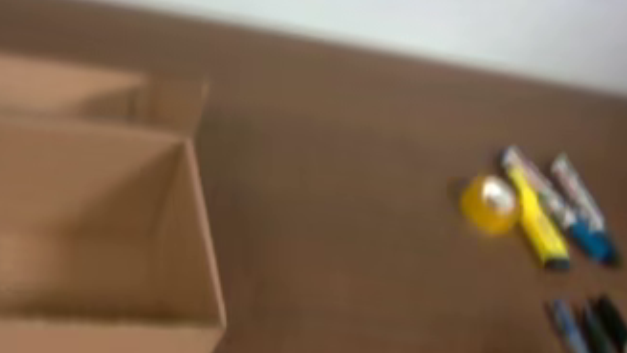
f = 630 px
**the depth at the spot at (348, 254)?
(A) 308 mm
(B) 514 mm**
(B) 514 mm

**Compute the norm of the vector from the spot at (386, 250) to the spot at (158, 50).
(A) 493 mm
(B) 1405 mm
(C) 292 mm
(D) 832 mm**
(C) 292 mm

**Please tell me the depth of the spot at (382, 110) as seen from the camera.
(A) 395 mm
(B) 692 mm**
(B) 692 mm

